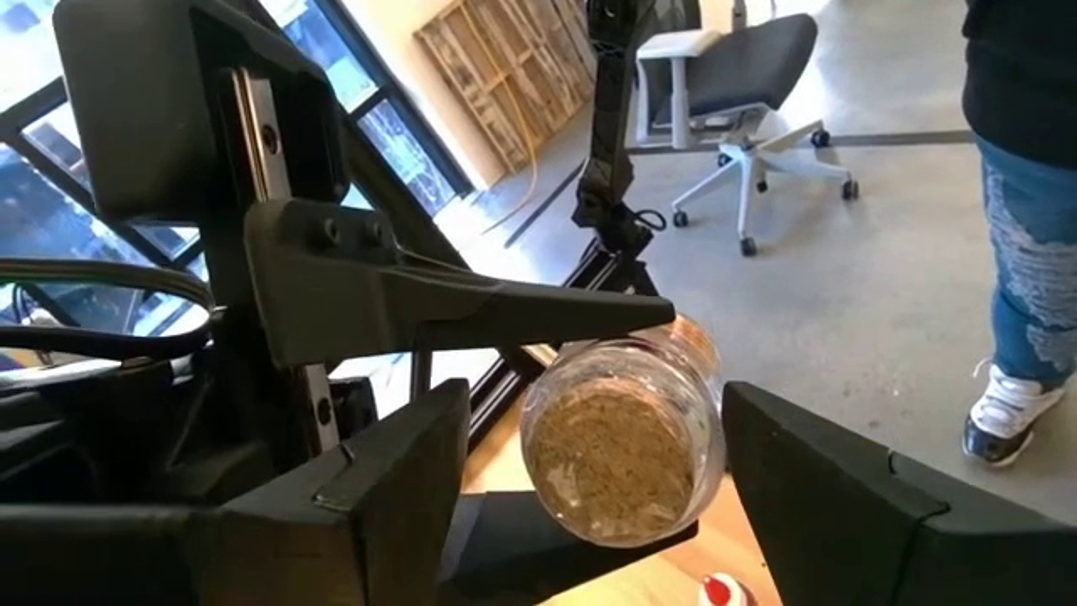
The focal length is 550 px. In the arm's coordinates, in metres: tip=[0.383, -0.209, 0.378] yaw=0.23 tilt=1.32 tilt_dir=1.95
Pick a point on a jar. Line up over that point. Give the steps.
Jar: pixel (623, 440)
Where the gripper would land: (594, 403)
Error right in the image ~ 0.007 m
Error up in the image ~ -0.017 m
Image right, in the arm's axes = (cos(yaw), sin(yaw)) = (cos(0.23), sin(0.23)) = (0.974, 0.228)
Image up, in the arm's axes = (-sin(yaw), cos(yaw)) = (-0.228, 0.974)
Move = error right * image right + error up * image up = 0.007 * (0.974, 0.228) + (-0.017) * (-0.228, 0.974) = (0.011, -0.015) m
Goal = tip + move = (0.383, -0.209) + (0.011, -0.015) = (0.394, -0.224) m
Distance to move = sqrt(0.011**2 + (-0.015)**2) = 0.019 m
Lined up to begin with (within 0.02 m)? 0.019 < 0.02, so yes
